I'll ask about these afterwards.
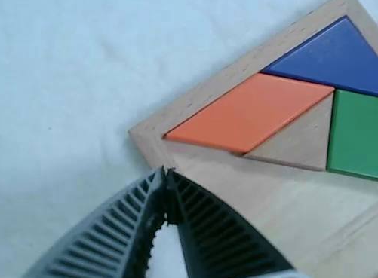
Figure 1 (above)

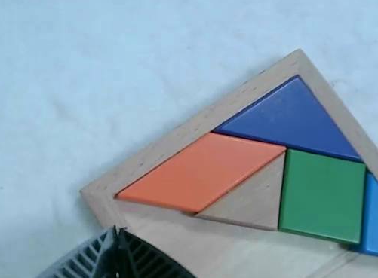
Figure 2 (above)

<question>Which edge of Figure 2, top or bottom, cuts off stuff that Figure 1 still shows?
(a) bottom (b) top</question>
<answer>(a) bottom</answer>
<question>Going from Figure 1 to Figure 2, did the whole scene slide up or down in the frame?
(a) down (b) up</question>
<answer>(a) down</answer>
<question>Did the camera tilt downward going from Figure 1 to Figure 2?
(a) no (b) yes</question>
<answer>(a) no</answer>
